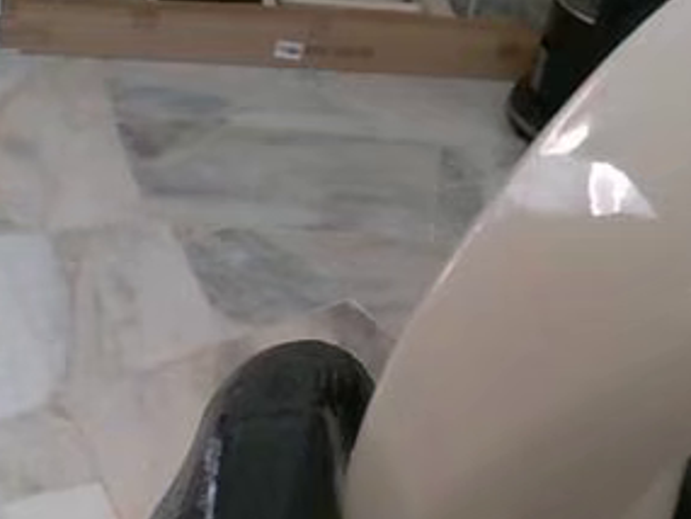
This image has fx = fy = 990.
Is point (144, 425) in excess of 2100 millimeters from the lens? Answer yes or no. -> no
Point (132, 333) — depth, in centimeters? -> About 120.2 centimeters from the camera.
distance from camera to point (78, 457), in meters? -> It's 1.025 meters away.
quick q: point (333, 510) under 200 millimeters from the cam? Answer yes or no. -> yes
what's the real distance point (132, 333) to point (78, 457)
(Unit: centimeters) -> Just about 21.4 centimeters.
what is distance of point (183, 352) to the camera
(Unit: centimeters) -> I'd say 118.6 centimeters.
